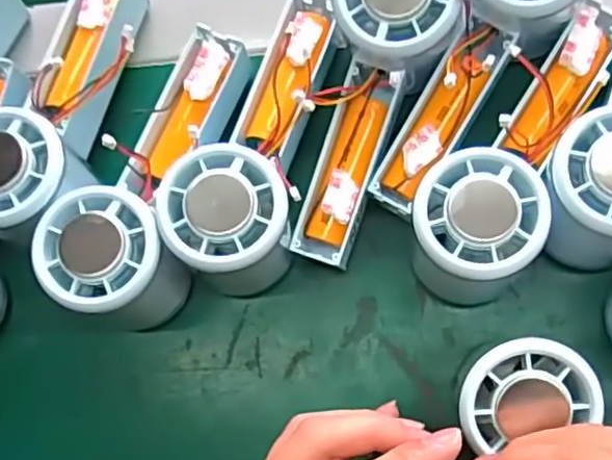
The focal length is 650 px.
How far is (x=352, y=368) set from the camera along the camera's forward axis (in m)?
0.33

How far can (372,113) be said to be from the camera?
32.2 centimetres

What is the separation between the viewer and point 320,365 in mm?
327

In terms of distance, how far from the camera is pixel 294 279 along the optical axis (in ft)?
1.12

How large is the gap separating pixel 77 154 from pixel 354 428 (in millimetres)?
210

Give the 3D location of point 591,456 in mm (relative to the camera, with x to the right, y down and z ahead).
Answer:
(90, 71, 189)

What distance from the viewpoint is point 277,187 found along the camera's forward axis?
296 mm

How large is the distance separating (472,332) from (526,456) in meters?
0.12

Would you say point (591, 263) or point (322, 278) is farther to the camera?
point (322, 278)

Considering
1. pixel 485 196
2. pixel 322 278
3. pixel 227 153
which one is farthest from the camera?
pixel 322 278

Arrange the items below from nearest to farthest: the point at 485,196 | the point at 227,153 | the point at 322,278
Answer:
the point at 485,196 → the point at 227,153 → the point at 322,278

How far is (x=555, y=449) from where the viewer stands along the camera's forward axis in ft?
0.65

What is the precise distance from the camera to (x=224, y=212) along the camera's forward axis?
0.29 m

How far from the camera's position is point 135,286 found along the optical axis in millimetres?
293

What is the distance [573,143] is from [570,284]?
77 millimetres

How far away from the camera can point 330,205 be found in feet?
1.03

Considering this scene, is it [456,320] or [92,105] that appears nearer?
[456,320]

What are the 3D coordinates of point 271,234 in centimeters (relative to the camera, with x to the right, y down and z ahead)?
(-1.4, 0.4, 29.0)

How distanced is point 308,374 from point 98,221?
0.12 meters

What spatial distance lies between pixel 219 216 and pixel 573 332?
182 mm

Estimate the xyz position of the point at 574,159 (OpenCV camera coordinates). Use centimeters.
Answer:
(11.4, -2.8, 27.6)

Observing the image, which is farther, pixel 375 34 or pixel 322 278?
pixel 322 278

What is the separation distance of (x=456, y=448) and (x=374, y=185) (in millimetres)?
138
